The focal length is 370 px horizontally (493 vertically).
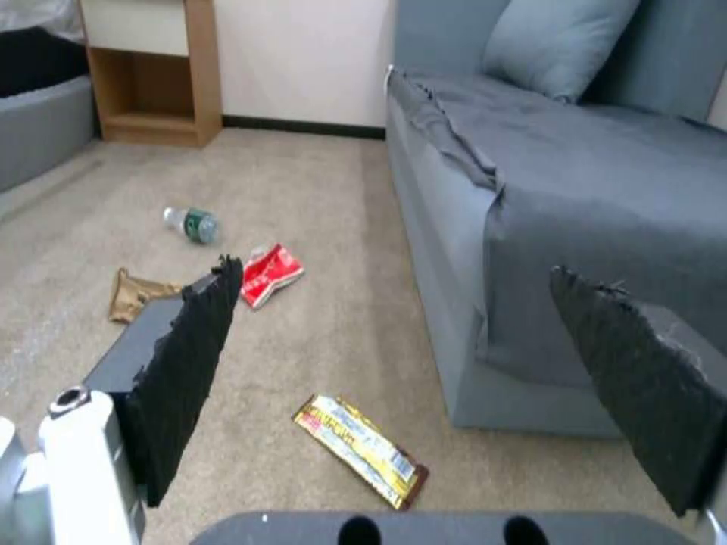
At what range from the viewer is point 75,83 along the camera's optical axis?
4.488ft

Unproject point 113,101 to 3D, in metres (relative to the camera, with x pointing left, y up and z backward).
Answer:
(1.061, 0.548, -1.540)

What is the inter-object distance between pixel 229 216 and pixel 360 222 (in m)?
0.395

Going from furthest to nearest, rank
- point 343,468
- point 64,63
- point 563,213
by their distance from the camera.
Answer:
point 64,63
point 343,468
point 563,213

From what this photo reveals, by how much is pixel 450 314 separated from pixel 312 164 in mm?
1062

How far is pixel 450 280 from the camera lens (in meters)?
0.579

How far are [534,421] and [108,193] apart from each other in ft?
4.172

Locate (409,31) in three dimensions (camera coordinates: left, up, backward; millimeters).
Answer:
(-193, 787, -1580)

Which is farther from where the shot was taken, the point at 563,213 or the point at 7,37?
the point at 7,37

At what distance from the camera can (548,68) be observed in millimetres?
1076

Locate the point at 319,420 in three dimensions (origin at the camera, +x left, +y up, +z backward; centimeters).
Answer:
(7.1, -17.6, -58.6)

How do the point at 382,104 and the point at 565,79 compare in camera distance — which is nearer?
the point at 565,79

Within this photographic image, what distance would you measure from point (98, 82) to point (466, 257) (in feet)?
5.339

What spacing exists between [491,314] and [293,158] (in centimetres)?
125.0

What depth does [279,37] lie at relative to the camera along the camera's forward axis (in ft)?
5.623

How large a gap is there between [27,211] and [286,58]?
1.126m

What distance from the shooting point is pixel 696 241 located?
42.8 cm

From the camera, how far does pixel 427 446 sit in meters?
0.572

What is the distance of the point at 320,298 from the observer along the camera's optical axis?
0.834 m

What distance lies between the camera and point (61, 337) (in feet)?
2.208

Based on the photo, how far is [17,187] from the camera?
1.113m

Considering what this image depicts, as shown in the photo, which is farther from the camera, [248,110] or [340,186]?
[248,110]

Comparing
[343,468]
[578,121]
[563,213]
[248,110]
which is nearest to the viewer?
[563,213]
